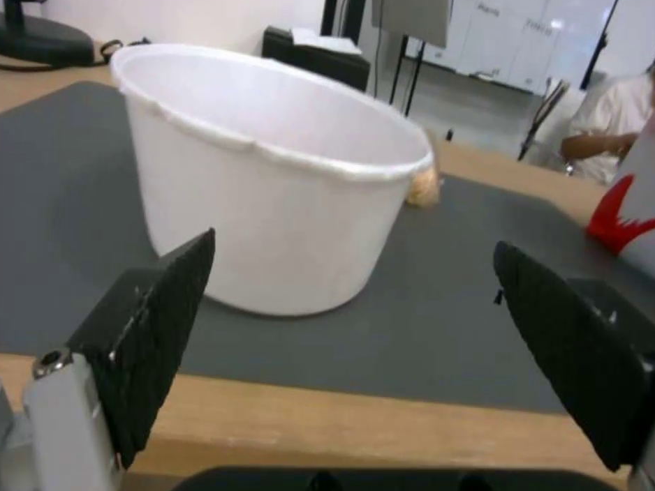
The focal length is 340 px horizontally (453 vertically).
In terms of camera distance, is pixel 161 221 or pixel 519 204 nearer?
pixel 161 221

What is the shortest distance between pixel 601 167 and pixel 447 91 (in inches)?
55.83

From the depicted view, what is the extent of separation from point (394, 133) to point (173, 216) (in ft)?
0.62

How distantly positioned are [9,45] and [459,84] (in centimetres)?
288.5

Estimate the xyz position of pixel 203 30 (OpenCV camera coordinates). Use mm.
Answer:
(-248, -324, 671)

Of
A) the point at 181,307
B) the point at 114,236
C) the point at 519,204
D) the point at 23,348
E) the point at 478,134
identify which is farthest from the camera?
the point at 478,134

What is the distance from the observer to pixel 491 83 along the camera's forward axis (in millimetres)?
2654

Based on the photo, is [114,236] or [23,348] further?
[114,236]

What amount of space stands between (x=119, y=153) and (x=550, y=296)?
37.3 cm

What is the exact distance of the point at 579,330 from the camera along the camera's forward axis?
0.279 feet

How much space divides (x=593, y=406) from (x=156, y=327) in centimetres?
10.9

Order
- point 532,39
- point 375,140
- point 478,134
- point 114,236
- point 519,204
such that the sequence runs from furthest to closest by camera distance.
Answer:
1. point 478,134
2. point 532,39
3. point 519,204
4. point 375,140
5. point 114,236

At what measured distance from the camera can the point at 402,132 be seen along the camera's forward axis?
0.29 m

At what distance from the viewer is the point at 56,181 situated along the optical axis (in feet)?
0.91

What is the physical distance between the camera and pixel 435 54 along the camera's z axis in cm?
251.9

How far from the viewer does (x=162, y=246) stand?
225mm

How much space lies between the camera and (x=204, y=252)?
0.11 m

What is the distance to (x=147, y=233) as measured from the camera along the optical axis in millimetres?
258

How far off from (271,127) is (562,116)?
2.11 meters

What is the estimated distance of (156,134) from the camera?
0.18 meters

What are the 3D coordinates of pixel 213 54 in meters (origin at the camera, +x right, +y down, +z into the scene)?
(-0.108, -0.136, 0.318)

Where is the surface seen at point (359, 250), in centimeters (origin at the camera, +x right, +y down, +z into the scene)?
(2.1, 0.2, 22.1)

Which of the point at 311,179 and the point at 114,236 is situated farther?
the point at 114,236
